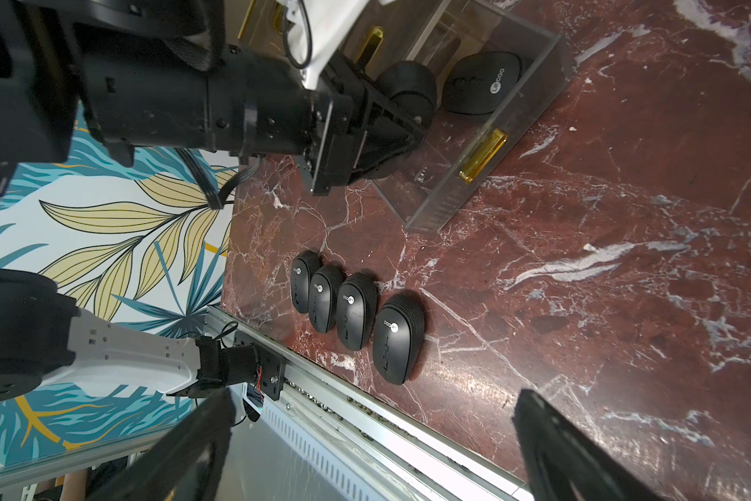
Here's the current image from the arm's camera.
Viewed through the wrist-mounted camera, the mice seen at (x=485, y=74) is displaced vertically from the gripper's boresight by 0.096 m up.
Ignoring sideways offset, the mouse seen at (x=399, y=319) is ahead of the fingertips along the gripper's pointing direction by 0.193 m.
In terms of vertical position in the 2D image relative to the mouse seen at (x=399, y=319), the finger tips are further down.
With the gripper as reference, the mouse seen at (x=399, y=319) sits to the right.
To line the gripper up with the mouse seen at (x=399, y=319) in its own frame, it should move 0.030 m right and 0.135 m down.
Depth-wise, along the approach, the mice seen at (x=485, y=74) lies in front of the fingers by 0.250 m.
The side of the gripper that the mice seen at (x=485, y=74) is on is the right.
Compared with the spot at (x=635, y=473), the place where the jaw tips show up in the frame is higher.
